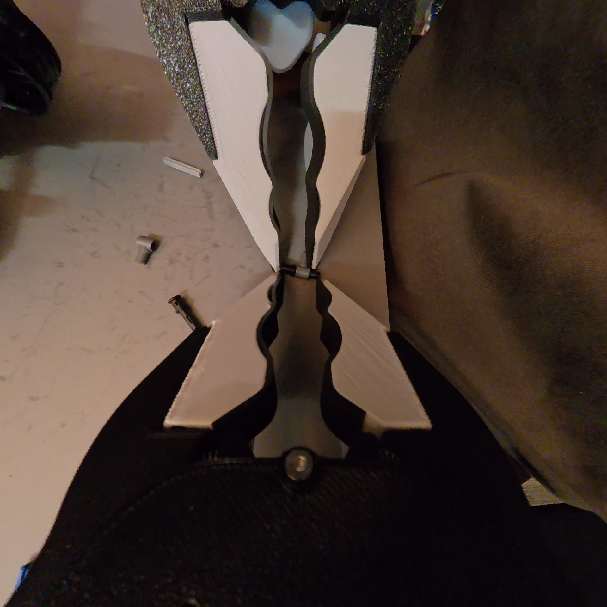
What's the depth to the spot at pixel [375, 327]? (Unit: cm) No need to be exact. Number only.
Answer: 10
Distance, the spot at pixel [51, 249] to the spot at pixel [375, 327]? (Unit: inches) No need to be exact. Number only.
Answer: 7
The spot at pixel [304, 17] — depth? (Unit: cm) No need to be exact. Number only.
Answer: 10
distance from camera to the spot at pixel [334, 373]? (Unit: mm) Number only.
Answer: 77
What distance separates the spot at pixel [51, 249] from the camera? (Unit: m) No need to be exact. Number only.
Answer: 0.14
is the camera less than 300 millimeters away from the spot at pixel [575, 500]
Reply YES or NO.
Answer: YES.
